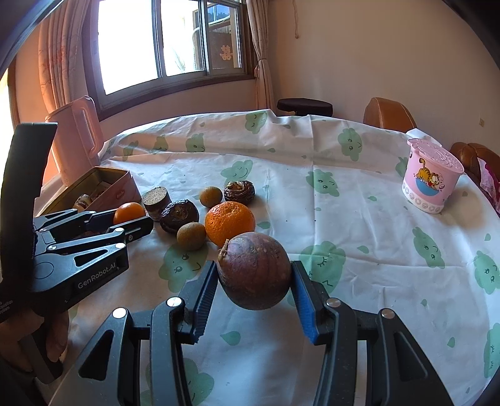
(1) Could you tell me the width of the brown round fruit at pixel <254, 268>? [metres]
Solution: 0.041 metres.
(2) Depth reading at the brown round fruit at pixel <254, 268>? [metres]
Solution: 0.097 metres.
